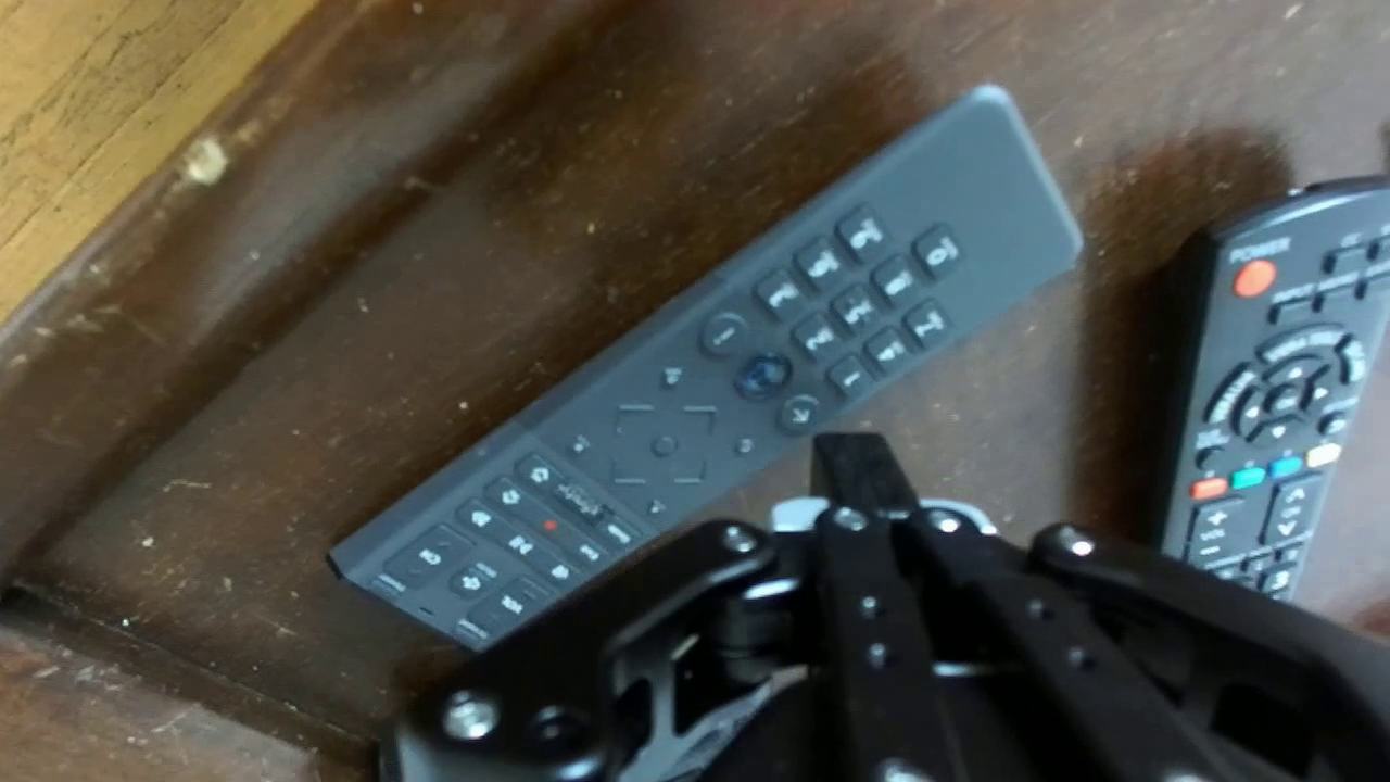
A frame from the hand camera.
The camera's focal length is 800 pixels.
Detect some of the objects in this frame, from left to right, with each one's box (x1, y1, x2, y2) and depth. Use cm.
black remote control: [330, 87, 1082, 649]; 14.9 cm
black remote control: [1159, 177, 1390, 600]; 17.6 cm

